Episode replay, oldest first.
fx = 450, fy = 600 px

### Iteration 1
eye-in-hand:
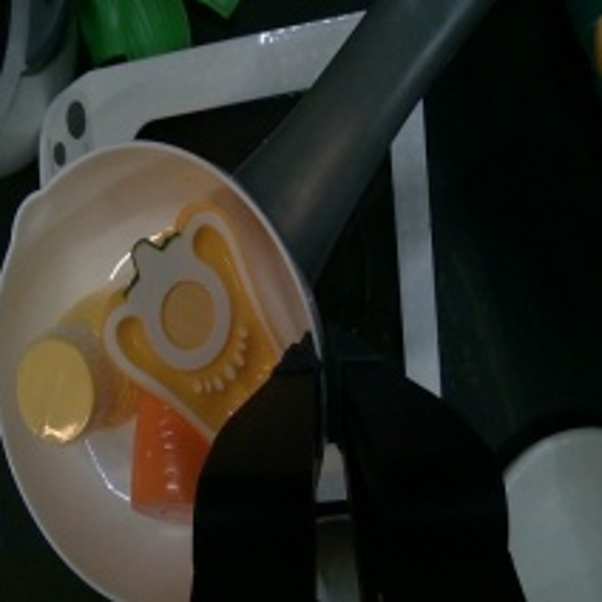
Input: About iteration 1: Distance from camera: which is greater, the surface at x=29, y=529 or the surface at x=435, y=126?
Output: the surface at x=29, y=529

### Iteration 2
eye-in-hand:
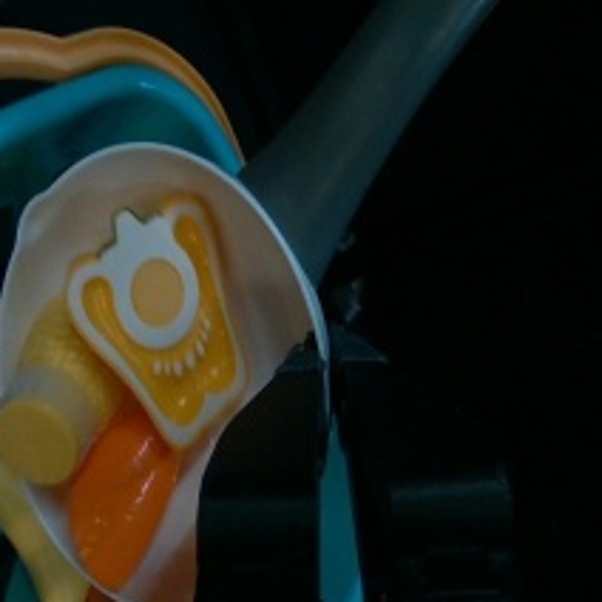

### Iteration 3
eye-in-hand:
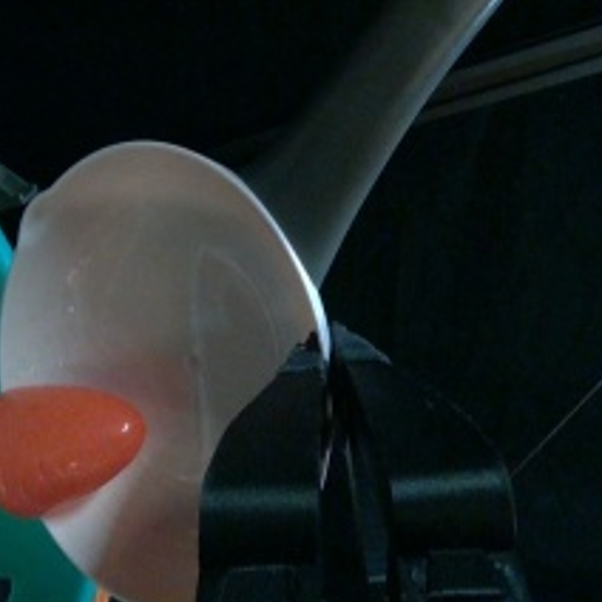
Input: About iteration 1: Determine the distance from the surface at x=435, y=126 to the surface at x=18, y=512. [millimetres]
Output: 285 mm
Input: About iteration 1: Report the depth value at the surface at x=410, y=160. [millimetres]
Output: 216 mm
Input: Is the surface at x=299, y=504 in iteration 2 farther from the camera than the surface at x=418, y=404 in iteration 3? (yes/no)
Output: no
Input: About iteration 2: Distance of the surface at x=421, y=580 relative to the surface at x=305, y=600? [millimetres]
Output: 19 mm
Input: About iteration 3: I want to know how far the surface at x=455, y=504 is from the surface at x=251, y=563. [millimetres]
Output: 34 mm
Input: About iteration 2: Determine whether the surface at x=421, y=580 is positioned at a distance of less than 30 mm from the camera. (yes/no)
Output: no
